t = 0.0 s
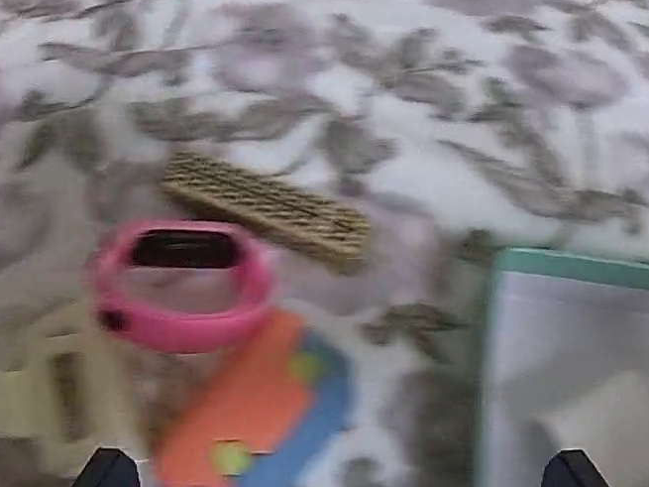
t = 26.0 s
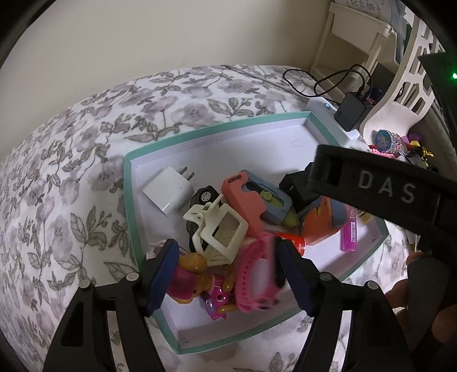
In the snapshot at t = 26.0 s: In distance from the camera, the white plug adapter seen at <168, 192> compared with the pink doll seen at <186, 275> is farther.
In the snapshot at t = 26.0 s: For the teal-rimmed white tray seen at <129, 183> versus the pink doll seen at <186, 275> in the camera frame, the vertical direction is up.
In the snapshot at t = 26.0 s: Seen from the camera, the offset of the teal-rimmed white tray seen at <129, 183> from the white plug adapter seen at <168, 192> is 5.6 centimetres to the left, 1.1 centimetres up and 1.1 centimetres forward.
